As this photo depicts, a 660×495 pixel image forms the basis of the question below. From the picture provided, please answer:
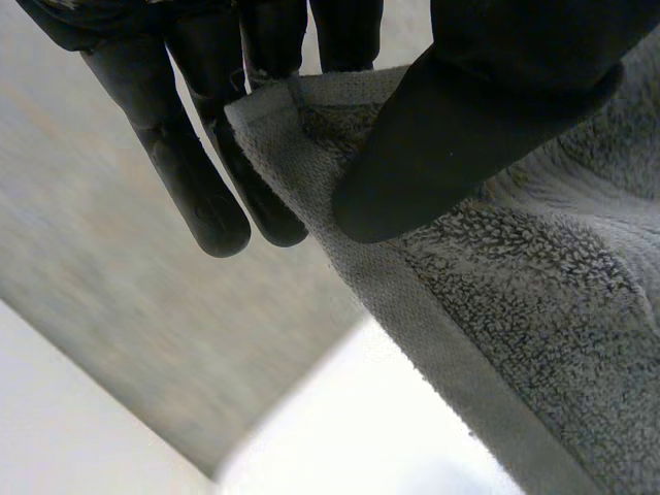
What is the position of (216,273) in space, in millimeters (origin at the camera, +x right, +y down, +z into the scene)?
(-191, 38, 673)

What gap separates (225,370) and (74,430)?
22.5 centimetres

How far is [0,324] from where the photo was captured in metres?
0.568

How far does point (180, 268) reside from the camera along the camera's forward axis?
0.657 meters

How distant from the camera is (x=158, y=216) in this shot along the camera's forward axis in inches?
25.37

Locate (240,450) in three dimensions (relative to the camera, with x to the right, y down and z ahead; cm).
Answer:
(-15.2, 33.6, 67.9)

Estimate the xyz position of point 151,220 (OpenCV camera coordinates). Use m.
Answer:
(-0.286, -0.049, 0.642)

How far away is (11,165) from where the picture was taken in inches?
23.04

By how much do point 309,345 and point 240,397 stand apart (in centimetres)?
14.6

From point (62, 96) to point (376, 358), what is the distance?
2.037 feet

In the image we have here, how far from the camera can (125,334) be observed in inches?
25.23

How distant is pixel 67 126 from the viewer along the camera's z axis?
1.975 ft

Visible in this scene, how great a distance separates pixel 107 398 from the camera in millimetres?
628

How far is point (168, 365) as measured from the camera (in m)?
0.660

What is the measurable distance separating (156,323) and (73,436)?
0.188m

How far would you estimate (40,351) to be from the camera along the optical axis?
590mm

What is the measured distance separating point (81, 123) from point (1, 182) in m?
0.140

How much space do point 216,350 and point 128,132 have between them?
14.79 inches
